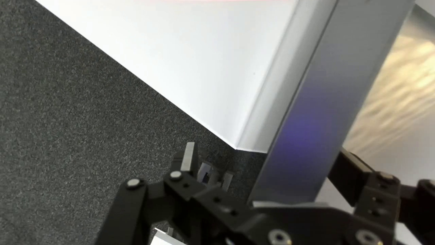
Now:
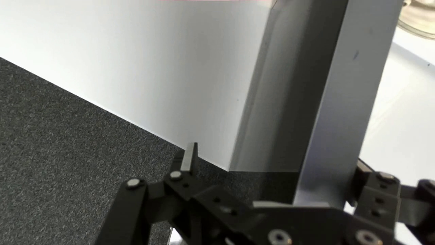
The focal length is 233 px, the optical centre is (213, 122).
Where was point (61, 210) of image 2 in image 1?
[88, 163]
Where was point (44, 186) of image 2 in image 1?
[77, 138]
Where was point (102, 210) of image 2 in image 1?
[123, 170]
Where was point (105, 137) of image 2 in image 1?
[135, 102]
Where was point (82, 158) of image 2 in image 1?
[111, 118]
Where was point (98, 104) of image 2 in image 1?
[115, 59]
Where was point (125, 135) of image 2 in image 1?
[153, 104]
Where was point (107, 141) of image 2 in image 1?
[136, 106]
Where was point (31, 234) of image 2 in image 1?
[61, 178]
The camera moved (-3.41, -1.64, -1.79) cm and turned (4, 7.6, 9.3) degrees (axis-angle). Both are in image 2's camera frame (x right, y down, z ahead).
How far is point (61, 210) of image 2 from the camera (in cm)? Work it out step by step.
Match in image 1: (88, 163)
Lens distortion: small
Corrected for the turn = (88, 163) rotated by (-4, -7.6, -9.3) degrees = (53, 209)
Shift in x = 53 − 61 = -8 px, too small to triangulate
Depth by eye ≈ 131.4 cm
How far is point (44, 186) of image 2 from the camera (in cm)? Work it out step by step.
Match in image 1: (77, 138)
Lens distortion: small
Corrected for the turn = (77, 138) rotated by (-4, -7.6, -9.3) degrees = (36, 184)
Shift in x = 36 − 44 = -8 px, too small to triangulate
Depth by eye ≈ 130.6 cm
